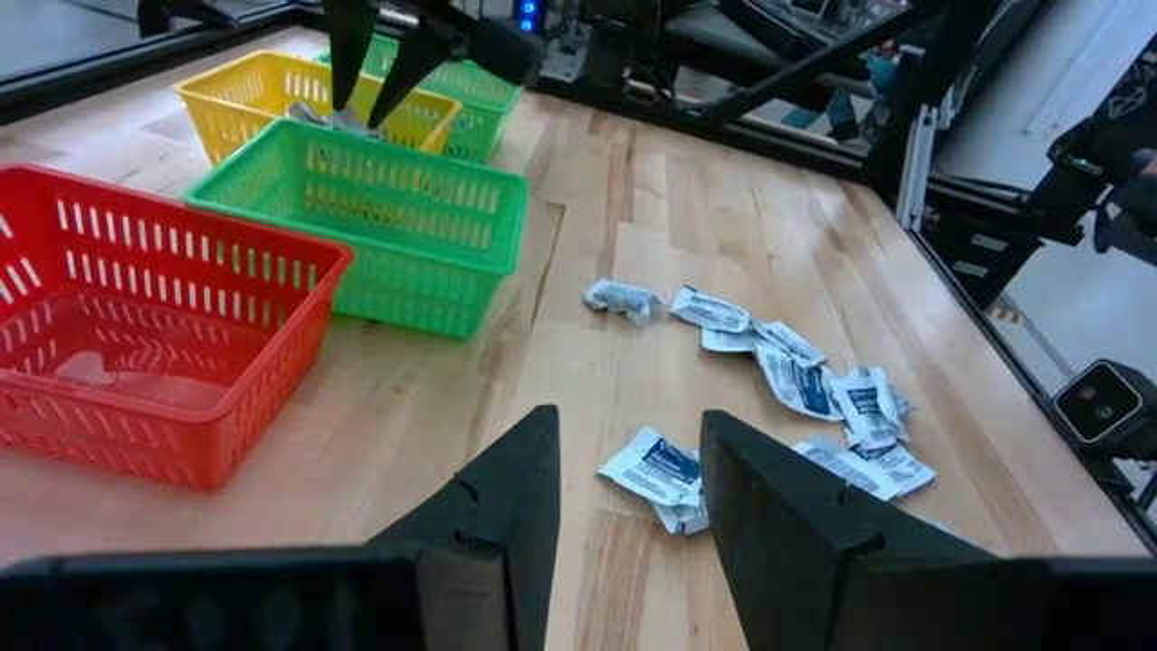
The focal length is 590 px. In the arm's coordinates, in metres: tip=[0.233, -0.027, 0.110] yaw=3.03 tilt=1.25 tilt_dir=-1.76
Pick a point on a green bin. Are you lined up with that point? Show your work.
Green bin: at (423, 208)
Going straight down, the gripper lands: below the picture
Gap right in the picture: about -0.091 m
Gap up in the picture: about 0.274 m
Picture right, in the arm's axes = (cos(yaw), sin(yaw)) = (cos(3.03), sin(3.03)) = (-0.994, 0.111)
Picture up, in the arm's axes = (-sin(yaw), cos(yaw)) = (-0.111, -0.994)
Move = gap right * picture right + gap up * picture up = -0.091 * (-0.994, 0.111) + 0.274 * (-0.111, -0.994) = (0.060, -0.282) m
Goal = tip + move = (0.233, -0.027) + (0.060, -0.282) = (0.293, -0.309) m
Distance to move = sqrt(0.060^2 + (-0.282)^2) = 0.288 m
Lined up (within 0.02 m)? 0.288 >= 0.02, so no
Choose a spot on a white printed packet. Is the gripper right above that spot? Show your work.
White printed packet: at (696, 306)
Going straight down, the gripper lands: below the picture
Gap right in the picture: about 0.102 m
Gap up in the picture: about 0.257 m
Picture right, in the arm's axes = (cos(yaw), sin(yaw)) = (cos(3.03), sin(3.03)) = (-0.994, 0.111)
Picture up, in the arm's axes = (-sin(yaw), cos(yaw)) = (-0.111, -0.994)
Move = gap right * picture right + gap up * picture up = 0.102 * (-0.994, 0.111) + 0.257 * (-0.111, -0.994) = (-0.130, -0.244) m
Goal = tip + move = (0.233, -0.027) + (-0.130, -0.244) = (0.103, -0.271) m
Distance to move = sqrt((-0.130)^2 + (-0.244)^2) = 0.276 m
Lined up (within 0.02 m)? 0.276 >= 0.02, so no
